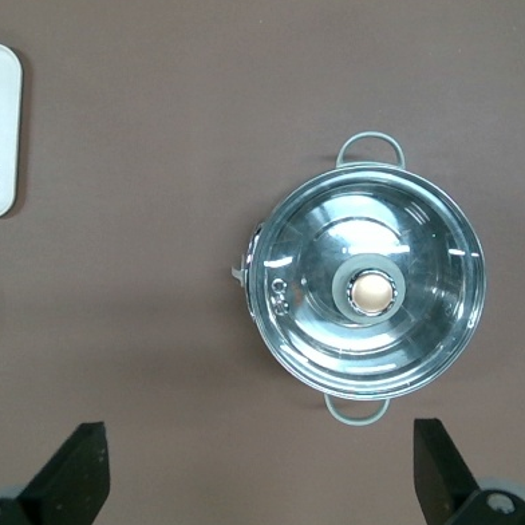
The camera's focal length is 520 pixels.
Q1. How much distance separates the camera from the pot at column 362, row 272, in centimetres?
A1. It's 48.5 centimetres away.

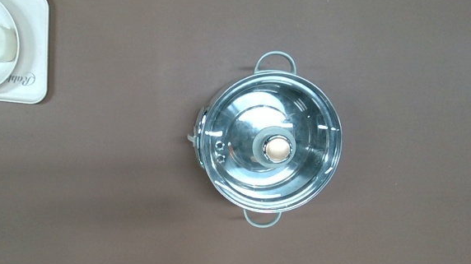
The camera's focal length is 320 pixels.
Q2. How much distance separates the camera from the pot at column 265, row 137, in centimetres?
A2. It's 50.4 centimetres away.

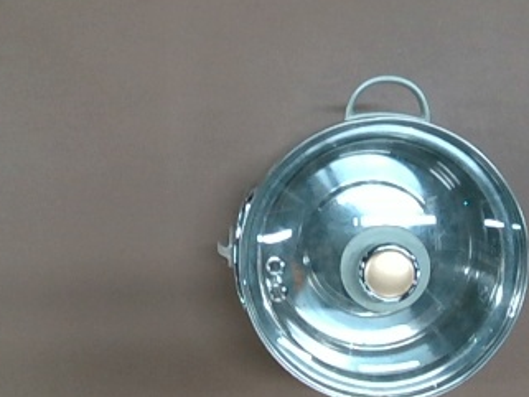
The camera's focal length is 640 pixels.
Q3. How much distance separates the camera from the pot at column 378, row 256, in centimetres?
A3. It's 48.2 centimetres away.

